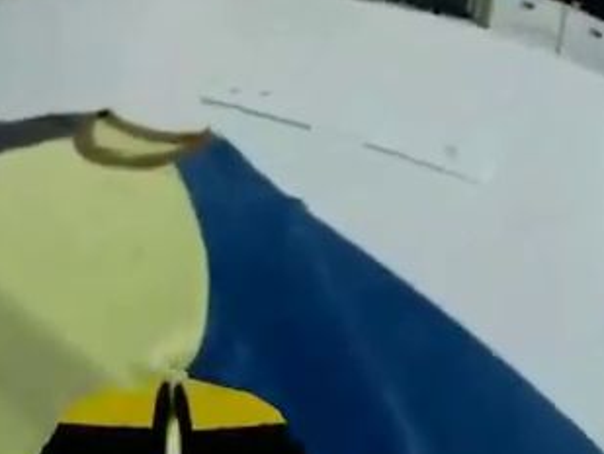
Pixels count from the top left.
Prompt: What distance is the spot at (491, 42) from the camera at?
Response: 69.4 cm.

Prompt: Tell me the distance between the camera and the spot at (352, 38).
Response: 60.3 cm.

Prompt: How far is the spot at (79, 231) from where the picture was taken?
Response: 24.8 cm.

Prompt: Compare the depth of the spot at (249, 102) and the spot at (12, 370); which is closer to the camera?
Response: The spot at (12, 370).

